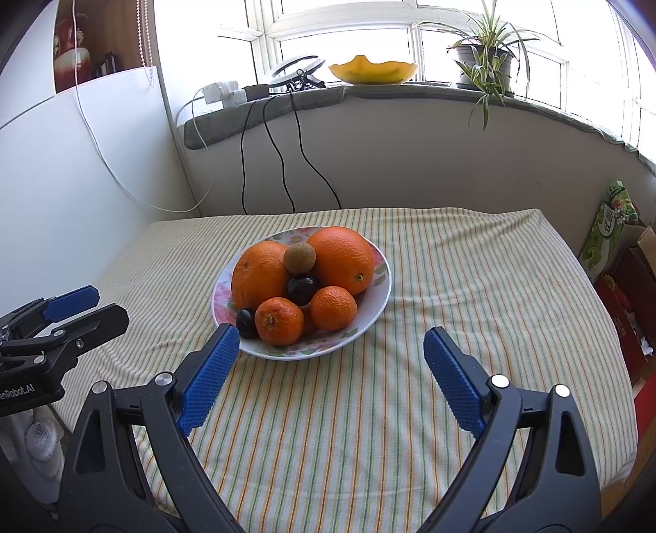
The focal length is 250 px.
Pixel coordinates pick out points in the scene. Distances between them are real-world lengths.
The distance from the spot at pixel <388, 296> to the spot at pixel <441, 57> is 127 centimetres.
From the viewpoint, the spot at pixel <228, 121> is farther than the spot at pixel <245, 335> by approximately 28 centimetres.
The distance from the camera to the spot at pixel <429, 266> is 28 centimetres.
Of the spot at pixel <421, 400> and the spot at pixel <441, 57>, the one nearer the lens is the spot at pixel <421, 400>.
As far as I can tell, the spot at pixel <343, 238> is 22 centimetres from the camera.
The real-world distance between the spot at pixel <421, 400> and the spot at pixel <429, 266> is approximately 16 centimetres.
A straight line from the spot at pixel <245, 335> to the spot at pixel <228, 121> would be 50 centimetres long.
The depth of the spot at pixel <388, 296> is 21 centimetres.
